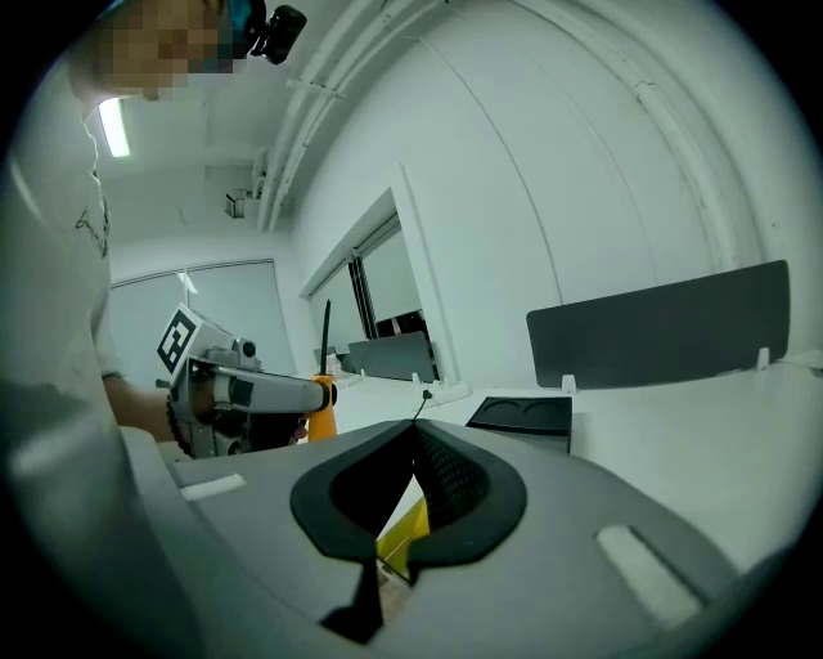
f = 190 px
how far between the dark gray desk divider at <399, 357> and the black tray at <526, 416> 715 mm.
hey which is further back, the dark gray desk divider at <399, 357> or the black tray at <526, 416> The dark gray desk divider.
